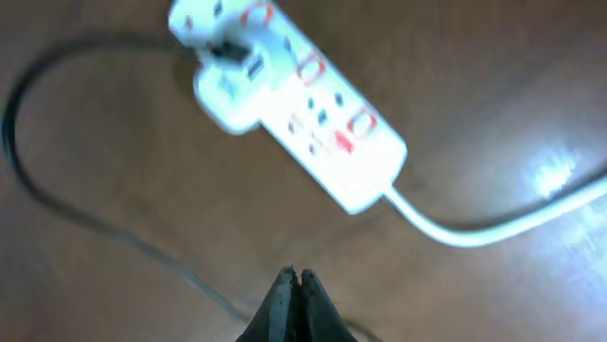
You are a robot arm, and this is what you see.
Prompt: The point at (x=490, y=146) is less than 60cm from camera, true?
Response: yes

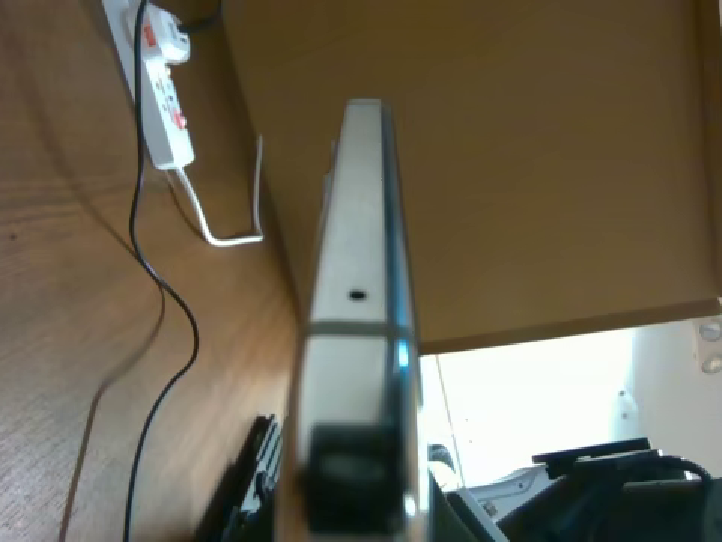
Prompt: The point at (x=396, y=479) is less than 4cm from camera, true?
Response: no

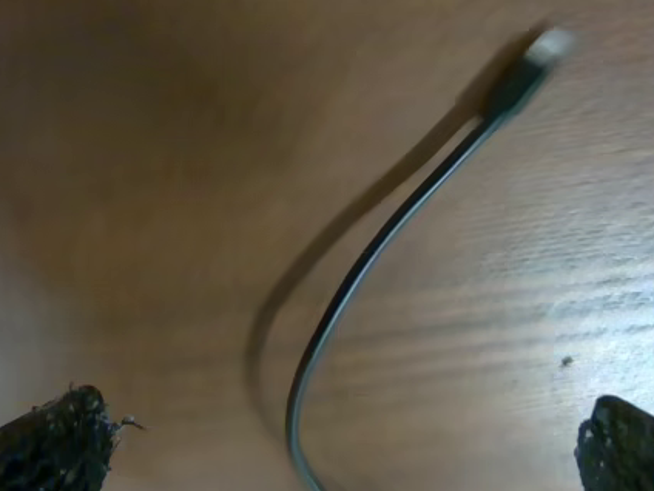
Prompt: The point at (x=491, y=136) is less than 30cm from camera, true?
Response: yes

